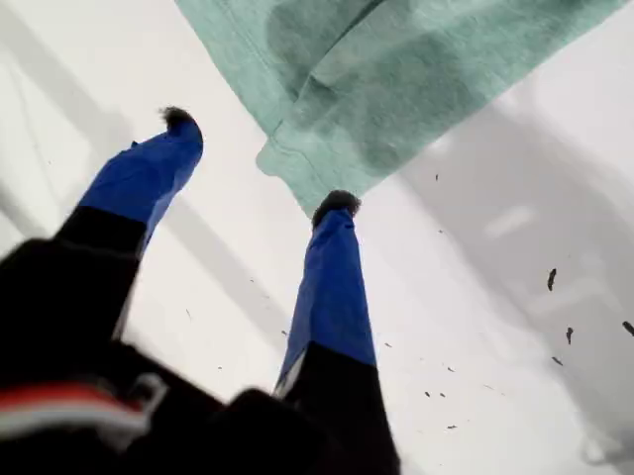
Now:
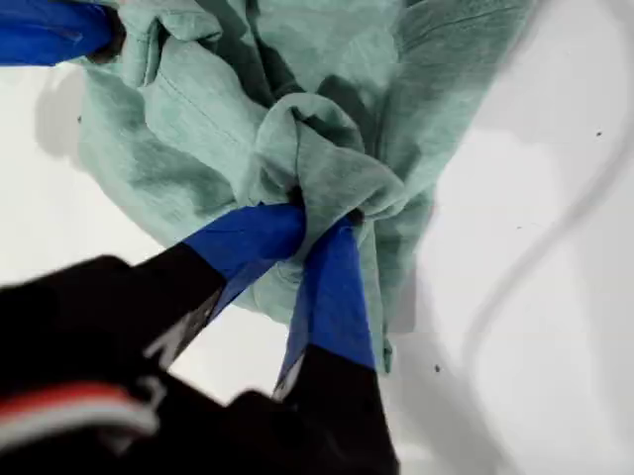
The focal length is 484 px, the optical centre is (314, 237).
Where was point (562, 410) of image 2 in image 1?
out of view
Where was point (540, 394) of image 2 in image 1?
out of view
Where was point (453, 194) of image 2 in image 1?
out of view
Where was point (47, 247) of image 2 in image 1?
out of view
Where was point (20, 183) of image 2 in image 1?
out of view
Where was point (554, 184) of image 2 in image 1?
out of view
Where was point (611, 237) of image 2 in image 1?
out of view
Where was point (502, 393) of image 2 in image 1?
out of view
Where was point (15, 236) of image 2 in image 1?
out of view
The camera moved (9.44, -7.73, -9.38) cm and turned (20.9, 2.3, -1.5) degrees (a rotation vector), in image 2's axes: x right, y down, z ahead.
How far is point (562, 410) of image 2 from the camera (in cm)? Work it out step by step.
Match in image 1: out of view, so can't triangulate
Estimated depth ≈ 21.2 cm
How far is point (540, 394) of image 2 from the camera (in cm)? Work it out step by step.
Match in image 1: out of view, so can't triangulate
Estimated depth ≈ 21.5 cm
